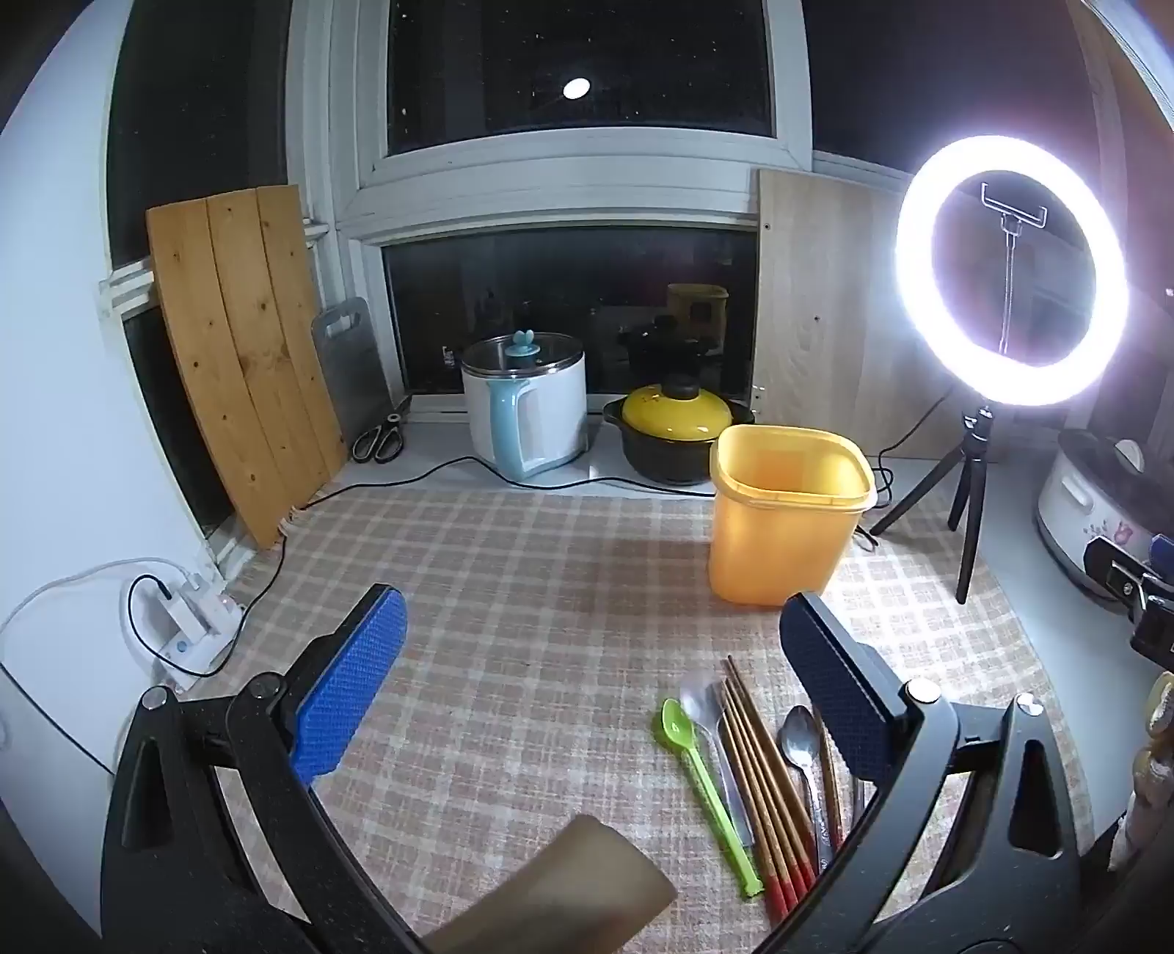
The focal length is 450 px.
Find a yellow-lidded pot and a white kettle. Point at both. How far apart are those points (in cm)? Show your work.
Yellow-lidded pot: at (674, 409), depth ≈ 54.4 cm
White kettle: at (523, 382), depth ≈ 52.5 cm
Difference across the image ≈ 18.4 cm
Depth difference = 54.4 - 52.5 = 1.9 cm
Straight-line distance = √(difference across the image² + depth difference²) = √(18.4² + 1.9²) = 18.5 cm
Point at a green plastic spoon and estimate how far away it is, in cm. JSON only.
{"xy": [674, 733], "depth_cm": 29.1}
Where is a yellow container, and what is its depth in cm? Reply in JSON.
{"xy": [772, 544], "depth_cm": 34.6}
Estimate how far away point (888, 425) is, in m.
0.594
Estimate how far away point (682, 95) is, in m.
0.463
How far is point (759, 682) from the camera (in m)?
0.327
